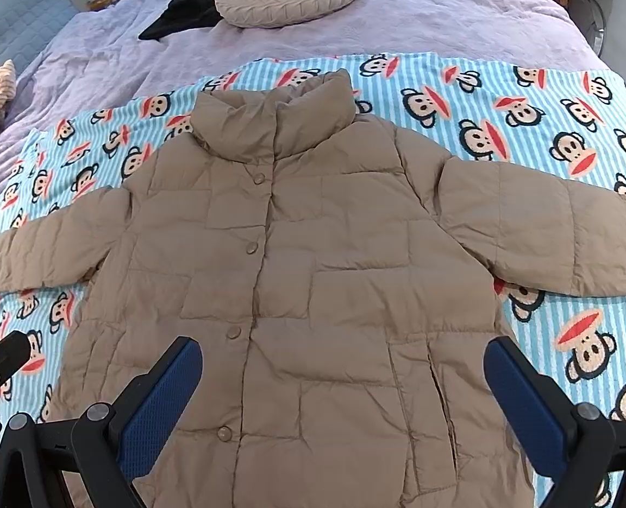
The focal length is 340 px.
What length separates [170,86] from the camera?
62.1cm

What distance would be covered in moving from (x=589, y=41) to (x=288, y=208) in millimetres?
1577

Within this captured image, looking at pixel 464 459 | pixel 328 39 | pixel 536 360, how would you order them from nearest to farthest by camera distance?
pixel 464 459
pixel 536 360
pixel 328 39

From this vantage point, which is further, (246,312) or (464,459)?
(246,312)

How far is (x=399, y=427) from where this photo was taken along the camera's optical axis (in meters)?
0.275

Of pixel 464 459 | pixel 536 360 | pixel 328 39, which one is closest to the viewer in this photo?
pixel 464 459

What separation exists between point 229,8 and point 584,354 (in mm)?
893

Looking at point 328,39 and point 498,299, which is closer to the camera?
point 498,299

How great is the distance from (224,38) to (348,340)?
2.412ft

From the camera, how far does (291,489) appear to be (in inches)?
10.27

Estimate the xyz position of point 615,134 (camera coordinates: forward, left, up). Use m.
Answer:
(0.344, -0.480, 0.191)

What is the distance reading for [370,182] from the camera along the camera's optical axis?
386mm

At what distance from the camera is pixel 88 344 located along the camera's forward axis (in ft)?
1.228

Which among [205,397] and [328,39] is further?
[328,39]

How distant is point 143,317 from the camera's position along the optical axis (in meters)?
0.377

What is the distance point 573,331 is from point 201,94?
24.92 inches

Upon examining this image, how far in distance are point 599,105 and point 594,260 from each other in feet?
1.030

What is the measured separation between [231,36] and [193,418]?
0.774m

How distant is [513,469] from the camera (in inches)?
9.07

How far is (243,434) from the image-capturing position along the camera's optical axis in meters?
0.294

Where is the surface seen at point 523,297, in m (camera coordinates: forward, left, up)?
(0.319, -0.234, -0.050)

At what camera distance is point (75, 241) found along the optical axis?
0.461 meters

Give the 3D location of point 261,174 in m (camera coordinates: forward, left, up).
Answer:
(0.415, 0.067, 0.101)
